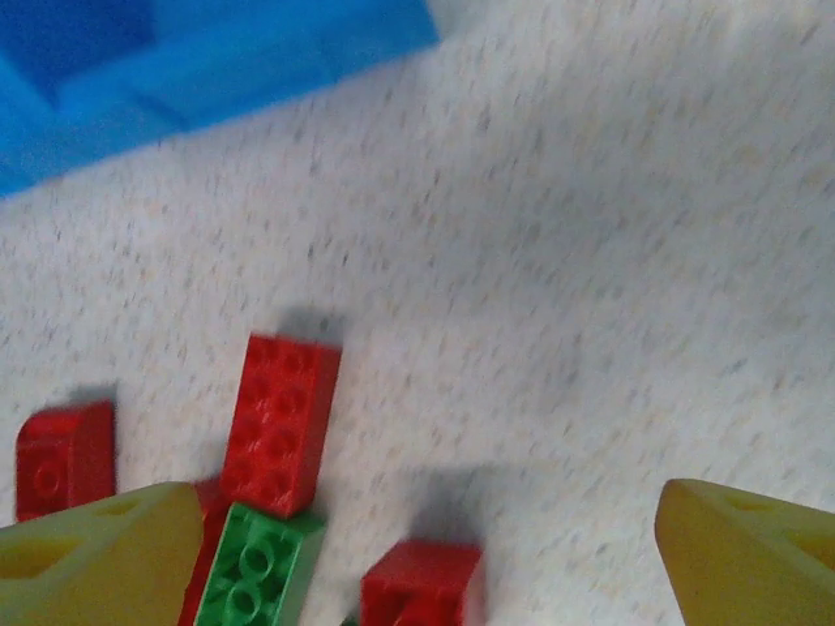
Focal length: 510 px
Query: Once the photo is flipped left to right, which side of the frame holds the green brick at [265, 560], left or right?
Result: right
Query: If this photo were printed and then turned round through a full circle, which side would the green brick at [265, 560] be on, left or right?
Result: left
